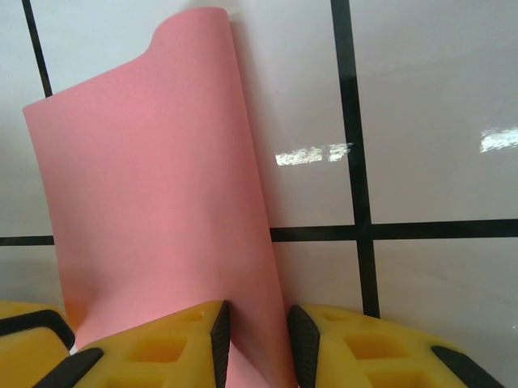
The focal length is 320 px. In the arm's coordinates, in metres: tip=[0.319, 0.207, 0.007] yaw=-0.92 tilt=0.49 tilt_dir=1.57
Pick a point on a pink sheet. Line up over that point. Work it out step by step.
Pink sheet: at (146, 159)
Where the gripper would land: (265, 315)
Gap right in the image ≈ -0.037 m
Gap up in the image ≈ 0.046 m
Image right, in the arm's axes = (cos(yaw), sin(yaw)) = (cos(-0.92), sin(-0.92)) = (0.606, -0.796)
Image up, in the arm's axes = (-sin(yaw), cos(yaw)) = (0.796, 0.606)
Move = gap right × image right + gap up × image up = -0.037 × (0.606, -0.796) + 0.046 × (0.796, 0.606) = (0.014, 0.057) m
New position = tip + move = (0.319, 0.207) + (0.014, 0.057) = (0.333, 0.264) m
Length of the move = √(0.014² + 0.057²) = 0.059 m
Lined up before the move (within 0.02 m)? 0.059 ≥ 0.02, so no
